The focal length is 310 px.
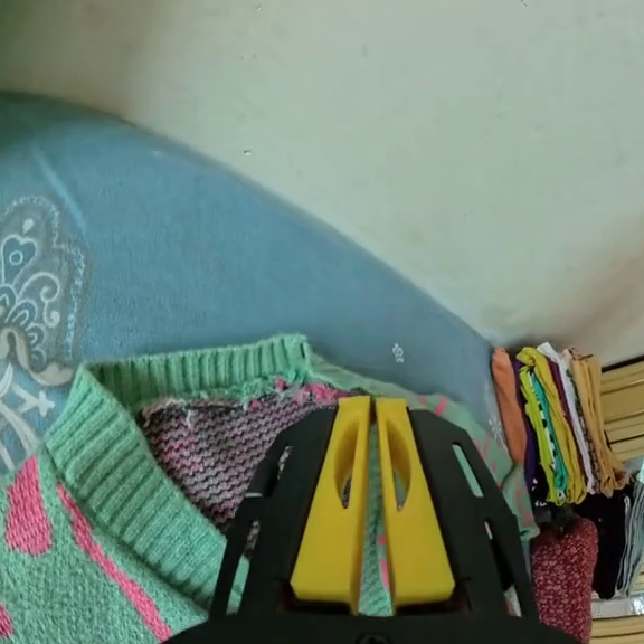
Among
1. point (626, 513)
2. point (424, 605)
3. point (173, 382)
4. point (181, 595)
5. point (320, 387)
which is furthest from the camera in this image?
point (626, 513)

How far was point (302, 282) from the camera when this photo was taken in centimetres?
33.7

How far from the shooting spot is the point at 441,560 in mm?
53

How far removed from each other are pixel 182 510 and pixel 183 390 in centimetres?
7.6

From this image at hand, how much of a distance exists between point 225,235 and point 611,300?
3.155 feet

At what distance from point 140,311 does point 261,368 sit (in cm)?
9.9

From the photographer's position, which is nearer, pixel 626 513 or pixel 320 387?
pixel 320 387

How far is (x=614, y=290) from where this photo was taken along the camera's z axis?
613mm

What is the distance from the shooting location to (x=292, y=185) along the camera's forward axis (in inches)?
15.06

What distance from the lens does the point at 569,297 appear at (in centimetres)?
65.5

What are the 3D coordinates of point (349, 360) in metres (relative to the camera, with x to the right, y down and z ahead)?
(0.029, 0.041, 0.335)

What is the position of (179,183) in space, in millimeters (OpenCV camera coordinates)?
(-135, -136, 280)

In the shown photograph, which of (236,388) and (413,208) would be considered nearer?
(236,388)

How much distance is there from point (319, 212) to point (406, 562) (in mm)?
421

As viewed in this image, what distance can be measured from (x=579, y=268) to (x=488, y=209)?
1.079 feet

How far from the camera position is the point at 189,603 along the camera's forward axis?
0.126 metres

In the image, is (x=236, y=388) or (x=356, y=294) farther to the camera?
(x=356, y=294)

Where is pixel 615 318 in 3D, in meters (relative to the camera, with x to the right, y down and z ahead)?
(0.955, -0.087, 0.765)

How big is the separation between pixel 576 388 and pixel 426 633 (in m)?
0.840

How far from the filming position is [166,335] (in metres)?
0.215

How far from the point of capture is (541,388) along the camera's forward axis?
2.201ft

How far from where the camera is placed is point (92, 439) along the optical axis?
13.3cm

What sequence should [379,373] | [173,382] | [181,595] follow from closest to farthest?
[181,595]
[173,382]
[379,373]
